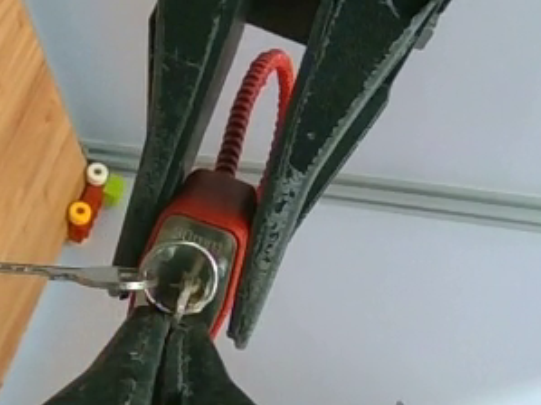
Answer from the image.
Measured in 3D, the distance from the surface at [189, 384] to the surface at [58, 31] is 34 in.
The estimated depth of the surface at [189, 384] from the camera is 4 in.
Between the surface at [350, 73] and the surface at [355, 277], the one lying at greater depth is the surface at [355, 277].
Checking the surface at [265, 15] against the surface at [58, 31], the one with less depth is the surface at [265, 15].
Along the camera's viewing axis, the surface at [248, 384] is 34 in out.
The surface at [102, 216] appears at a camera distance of 40 in.
